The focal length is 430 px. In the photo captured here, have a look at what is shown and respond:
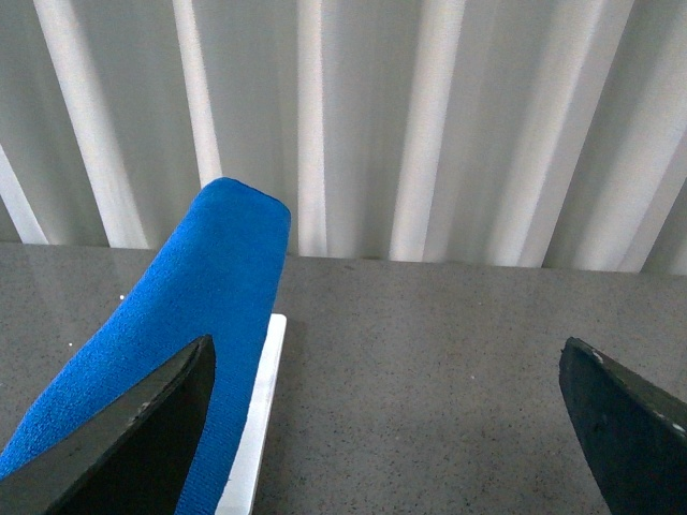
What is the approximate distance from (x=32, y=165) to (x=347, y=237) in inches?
18.52

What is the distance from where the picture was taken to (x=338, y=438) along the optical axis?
392 mm

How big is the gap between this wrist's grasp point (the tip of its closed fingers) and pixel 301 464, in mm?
310

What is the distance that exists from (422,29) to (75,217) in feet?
1.958

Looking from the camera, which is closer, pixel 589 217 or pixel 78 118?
pixel 78 118

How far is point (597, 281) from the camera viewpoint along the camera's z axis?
2.118 ft

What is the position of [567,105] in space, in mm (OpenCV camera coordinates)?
(277, -195, 524)

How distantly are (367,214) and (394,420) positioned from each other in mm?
340

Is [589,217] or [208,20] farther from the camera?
[589,217]

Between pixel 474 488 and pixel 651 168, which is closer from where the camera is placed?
pixel 474 488

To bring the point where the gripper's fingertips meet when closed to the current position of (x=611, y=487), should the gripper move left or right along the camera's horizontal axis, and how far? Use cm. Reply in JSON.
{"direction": "right", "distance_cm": 4.4}

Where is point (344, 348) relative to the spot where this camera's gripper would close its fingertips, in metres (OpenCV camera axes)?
(-0.007, 0.077, 0.397)

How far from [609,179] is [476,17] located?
1.009 ft

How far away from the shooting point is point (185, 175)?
0.646 metres

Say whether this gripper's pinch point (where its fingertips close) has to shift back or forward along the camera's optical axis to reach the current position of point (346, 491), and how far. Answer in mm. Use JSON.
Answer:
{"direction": "forward", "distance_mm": 247}

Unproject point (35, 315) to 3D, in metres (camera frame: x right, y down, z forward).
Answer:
(-0.381, 0.065, 0.527)

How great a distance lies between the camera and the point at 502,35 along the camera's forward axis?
0.520 m

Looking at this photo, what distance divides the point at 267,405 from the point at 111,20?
489 mm

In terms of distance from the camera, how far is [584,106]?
533mm

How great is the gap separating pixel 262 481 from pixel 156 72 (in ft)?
1.689

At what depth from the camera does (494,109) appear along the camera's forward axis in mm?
576

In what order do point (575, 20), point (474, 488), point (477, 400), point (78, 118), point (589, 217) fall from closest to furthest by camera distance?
point (474, 488), point (477, 400), point (575, 20), point (78, 118), point (589, 217)

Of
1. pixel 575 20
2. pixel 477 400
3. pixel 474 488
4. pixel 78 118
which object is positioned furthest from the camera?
pixel 78 118

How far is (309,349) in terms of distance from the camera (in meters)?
0.495

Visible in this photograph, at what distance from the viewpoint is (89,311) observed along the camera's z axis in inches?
21.19

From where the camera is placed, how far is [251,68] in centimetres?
54.8

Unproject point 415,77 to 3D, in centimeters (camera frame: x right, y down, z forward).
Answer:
(9.2, -23.5, 53.7)
